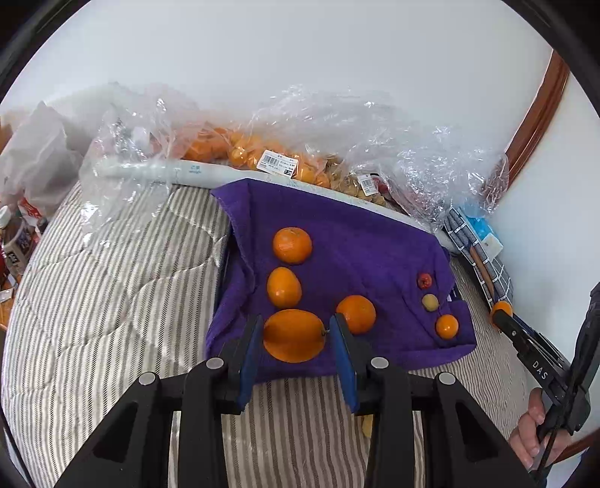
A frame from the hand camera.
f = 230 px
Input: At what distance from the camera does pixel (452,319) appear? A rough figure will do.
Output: around 244mm
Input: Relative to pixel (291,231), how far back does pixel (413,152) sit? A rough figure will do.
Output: around 113mm
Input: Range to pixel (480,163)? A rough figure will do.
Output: around 278mm
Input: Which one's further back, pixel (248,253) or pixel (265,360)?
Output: pixel (248,253)
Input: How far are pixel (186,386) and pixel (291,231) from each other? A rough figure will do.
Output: around 195mm
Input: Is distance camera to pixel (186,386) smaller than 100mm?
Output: yep
